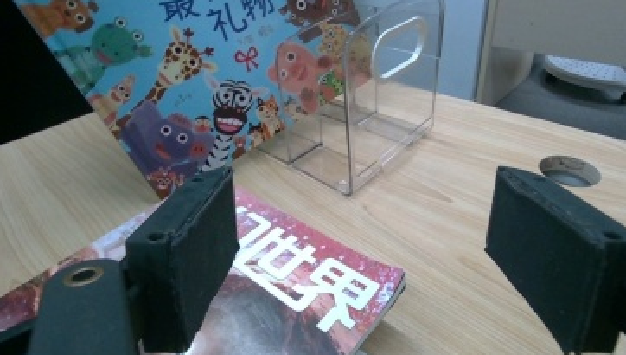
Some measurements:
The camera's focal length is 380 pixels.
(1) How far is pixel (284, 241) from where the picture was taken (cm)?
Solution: 24.0 cm.
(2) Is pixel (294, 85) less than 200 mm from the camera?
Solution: No.
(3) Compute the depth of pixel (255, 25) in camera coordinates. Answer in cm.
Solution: 35.8 cm.
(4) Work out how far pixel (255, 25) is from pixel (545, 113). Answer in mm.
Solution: 1598 mm.
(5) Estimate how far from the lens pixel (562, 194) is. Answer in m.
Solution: 0.079 m.
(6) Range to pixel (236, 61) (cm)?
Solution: 35.7 cm.
